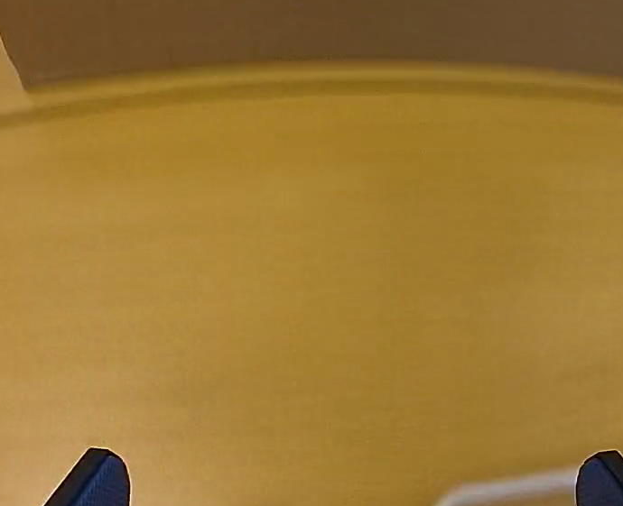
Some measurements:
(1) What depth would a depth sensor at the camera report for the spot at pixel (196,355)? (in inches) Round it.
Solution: The spot at pixel (196,355) sits about 8 inches away.
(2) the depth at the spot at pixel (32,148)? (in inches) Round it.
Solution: Close to 10 inches.
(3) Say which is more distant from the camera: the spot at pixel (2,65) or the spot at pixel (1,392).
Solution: The spot at pixel (2,65) is further away.
